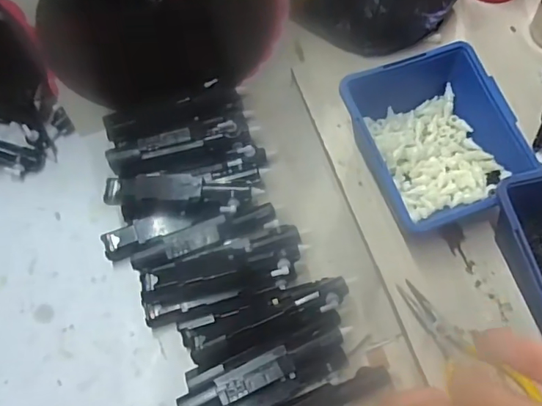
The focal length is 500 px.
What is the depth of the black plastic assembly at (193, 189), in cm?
41.7
